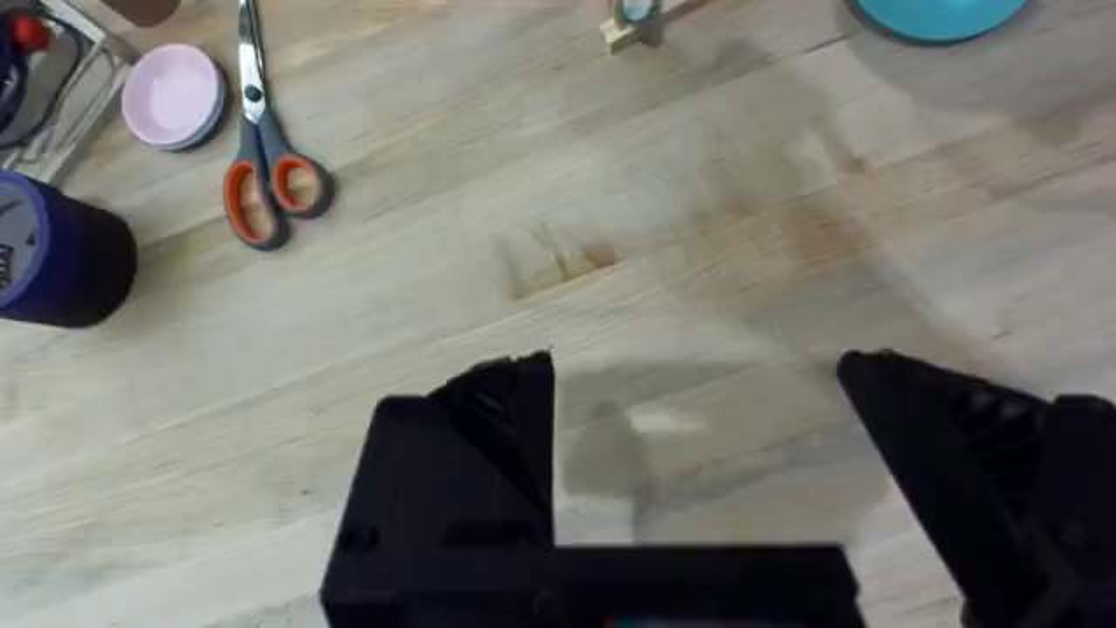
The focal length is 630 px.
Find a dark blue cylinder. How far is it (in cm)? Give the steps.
Pixel: (53, 253)
Edge pixels: (68, 197), (68, 327)
Size in the image = 327 - 197 = 130 px
Actual size: about 9.0 cm
Depth = focal length * actual size / size in the image = 630 * 9.0 / 130 = 43.6 cm
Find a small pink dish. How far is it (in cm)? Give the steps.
Pixel: (176, 95)
Edge pixels: (174, 44), (174, 150)
Size in the image = 150 - 44 = 106 px
Actual size: about 8.3 cm
Depth = focal length * actual size / size in the image = 630 * 8.3 / 106 = 49.3 cm
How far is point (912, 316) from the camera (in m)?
0.38
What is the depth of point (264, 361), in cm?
44.6
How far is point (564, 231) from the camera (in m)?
0.42
